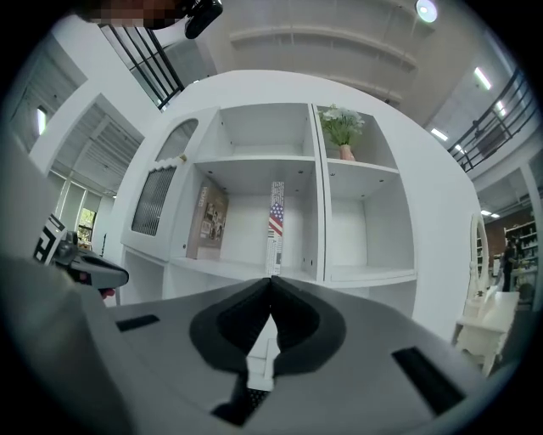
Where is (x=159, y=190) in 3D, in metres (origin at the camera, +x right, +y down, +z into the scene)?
(-0.386, -0.086, 0.358)

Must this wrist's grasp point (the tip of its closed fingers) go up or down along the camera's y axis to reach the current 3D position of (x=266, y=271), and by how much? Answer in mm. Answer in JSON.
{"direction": "down", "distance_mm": 83}

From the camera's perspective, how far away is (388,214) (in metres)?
0.35

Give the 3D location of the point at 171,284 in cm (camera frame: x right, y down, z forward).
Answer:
(-28.8, 19.9, 29.0)

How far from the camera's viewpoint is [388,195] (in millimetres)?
348

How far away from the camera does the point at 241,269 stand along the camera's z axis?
12.64 inches

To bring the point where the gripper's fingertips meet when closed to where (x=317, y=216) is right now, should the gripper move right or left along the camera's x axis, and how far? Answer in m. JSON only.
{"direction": "right", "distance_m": 0.115}

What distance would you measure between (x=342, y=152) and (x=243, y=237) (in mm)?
511

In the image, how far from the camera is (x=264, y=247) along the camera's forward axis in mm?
510

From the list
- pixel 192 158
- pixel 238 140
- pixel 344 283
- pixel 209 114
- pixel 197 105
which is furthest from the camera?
pixel 197 105

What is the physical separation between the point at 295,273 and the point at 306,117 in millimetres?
592

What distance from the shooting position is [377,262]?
379mm

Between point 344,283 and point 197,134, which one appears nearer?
point 344,283

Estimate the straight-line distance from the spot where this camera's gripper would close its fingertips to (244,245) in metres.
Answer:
0.43

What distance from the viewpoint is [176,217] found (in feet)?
1.05

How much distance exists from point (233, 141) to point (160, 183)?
1.445ft

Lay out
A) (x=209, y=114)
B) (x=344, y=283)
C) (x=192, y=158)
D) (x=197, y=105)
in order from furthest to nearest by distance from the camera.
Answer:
(x=197, y=105), (x=209, y=114), (x=192, y=158), (x=344, y=283)

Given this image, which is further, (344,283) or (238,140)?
(238,140)

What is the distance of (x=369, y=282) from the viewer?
228mm

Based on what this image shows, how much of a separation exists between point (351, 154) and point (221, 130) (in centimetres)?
56.1

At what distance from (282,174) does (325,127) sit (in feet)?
0.86

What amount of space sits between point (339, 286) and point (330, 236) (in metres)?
0.11

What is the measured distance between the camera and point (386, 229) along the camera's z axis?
1.156 feet

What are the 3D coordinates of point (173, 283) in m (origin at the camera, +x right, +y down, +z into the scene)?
(-0.289, 0.200, 0.297)

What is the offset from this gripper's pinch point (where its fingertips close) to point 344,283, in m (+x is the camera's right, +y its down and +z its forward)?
(0.164, 0.092, 0.128)

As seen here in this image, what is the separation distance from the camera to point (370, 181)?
368mm

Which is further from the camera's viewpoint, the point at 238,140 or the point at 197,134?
the point at 238,140
